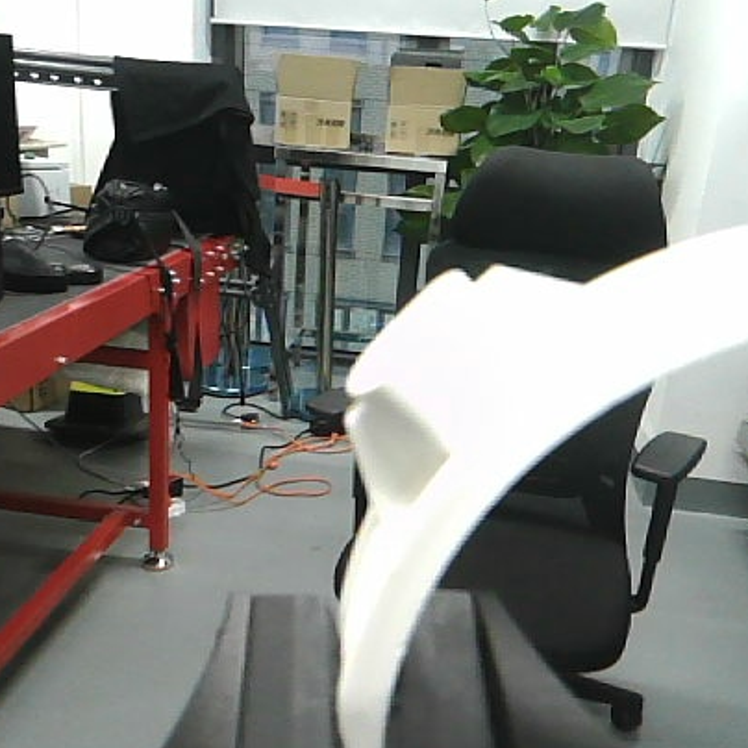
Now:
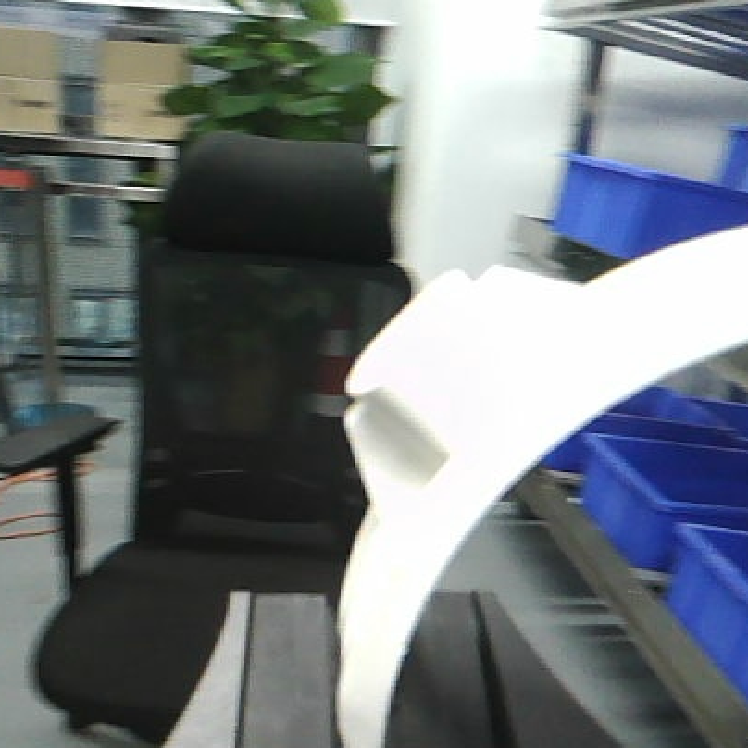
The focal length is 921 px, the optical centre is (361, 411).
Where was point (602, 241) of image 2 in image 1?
out of view
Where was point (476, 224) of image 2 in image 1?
hidden
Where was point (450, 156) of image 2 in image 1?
[720, 169]
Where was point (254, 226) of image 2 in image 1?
[522, 229]
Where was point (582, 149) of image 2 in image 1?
out of view
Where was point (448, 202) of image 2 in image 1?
[714, 215]
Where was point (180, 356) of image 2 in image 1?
hidden
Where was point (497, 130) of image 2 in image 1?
out of view
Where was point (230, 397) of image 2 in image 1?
hidden
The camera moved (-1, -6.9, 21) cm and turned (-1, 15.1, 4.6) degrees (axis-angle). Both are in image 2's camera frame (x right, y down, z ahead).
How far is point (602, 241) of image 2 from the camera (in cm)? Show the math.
In image 1: out of view, so can't triangulate
Depth by eye: about 192.5 cm
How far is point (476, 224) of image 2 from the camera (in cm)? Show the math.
In image 1: hidden, so can't triangulate
Depth by eye: about 254.5 cm
